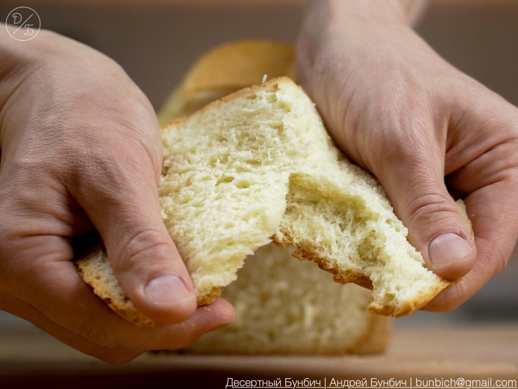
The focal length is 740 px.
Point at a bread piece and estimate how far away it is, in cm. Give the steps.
Pixel: (282, 199)
Edges: (162, 134), (450, 285)
Apparent span = √((450 − 162)² + (285 − 134)²) = 325 px
Physical span ≈ 11.8 cm
Depth = focal length × physical span / apparent span = 740 × 11.8 / 325 = 26.9 cm
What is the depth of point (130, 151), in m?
0.252
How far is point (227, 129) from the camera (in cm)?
29.4
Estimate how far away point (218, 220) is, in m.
0.250
